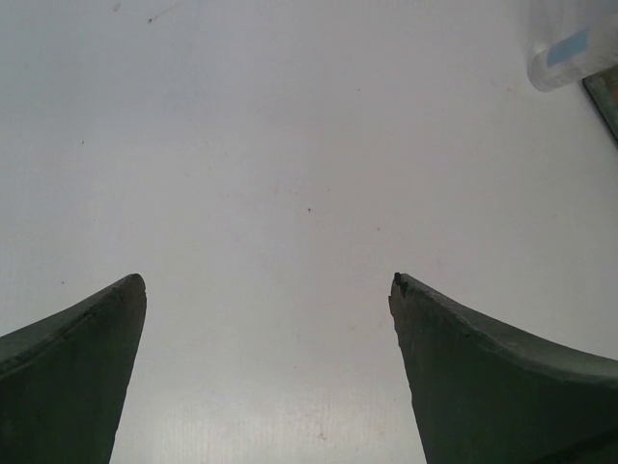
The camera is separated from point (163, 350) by 31 cm.
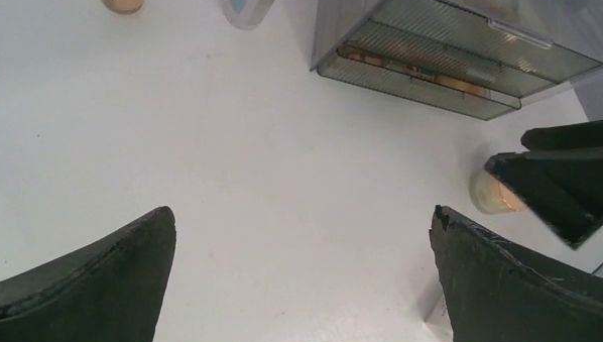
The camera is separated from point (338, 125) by 46 cm.
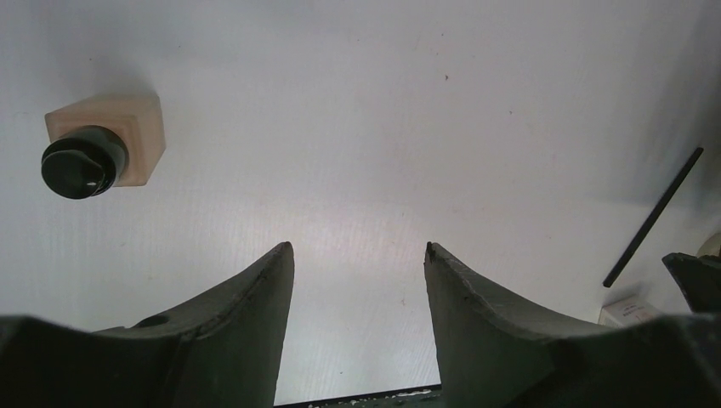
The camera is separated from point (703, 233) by 45 cm.
